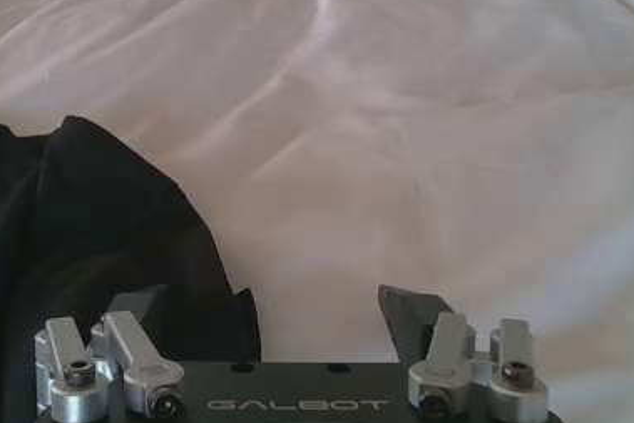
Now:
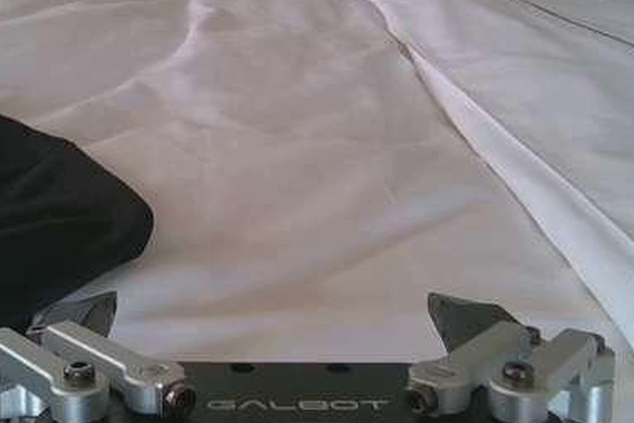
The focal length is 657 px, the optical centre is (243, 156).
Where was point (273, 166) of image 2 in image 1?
[494, 150]
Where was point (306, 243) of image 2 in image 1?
[585, 253]
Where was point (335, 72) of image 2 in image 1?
[507, 8]
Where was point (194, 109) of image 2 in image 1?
[363, 93]
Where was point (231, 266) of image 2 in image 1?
[502, 307]
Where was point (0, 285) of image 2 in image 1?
hidden
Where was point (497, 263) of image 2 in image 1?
out of view
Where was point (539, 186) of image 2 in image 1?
out of view
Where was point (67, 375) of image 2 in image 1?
on the gripper
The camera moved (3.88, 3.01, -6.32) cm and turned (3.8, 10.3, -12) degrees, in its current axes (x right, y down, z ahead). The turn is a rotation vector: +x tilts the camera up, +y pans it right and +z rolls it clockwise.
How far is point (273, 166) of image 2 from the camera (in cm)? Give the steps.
Same point in image 1: (494, 150)
Lens distortion: small
Without the rotation = (494, 150) rotated by (-3.8, -10.3, 12) degrees = (359, 231)
Parallax in x = 359 − 273 = 86 px
Pixels from centre = 359 − 243 = 116 px
Depth = (focal length × move right − pixels from centre × move ahead) / parallax = (657 × 3.88 − 116 × (-6.32)) / 86 = (2549.16 − (-733.12)) / 86 = 3282.28 / 86 = 38.2 cm
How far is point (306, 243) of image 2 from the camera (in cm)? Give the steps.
Same point in image 1: (585, 253)
Lens distortion: small
Without the rotation = (585, 253) rotated by (-3.8, -10.3, 12) degrees = (421, 343)
Parallax in x = 421 − 306 = 115 px
Pixels from centre = 421 − 243 = 178 px
Depth = (focal length × move right − pixels from centre × move ahead) / parallax = (657 × 3.88 − 178 × (-6.32)) / 115 = (2549.16 − (-1124.96)) / 115 = 3674.12 / 115 = 31.9 cm
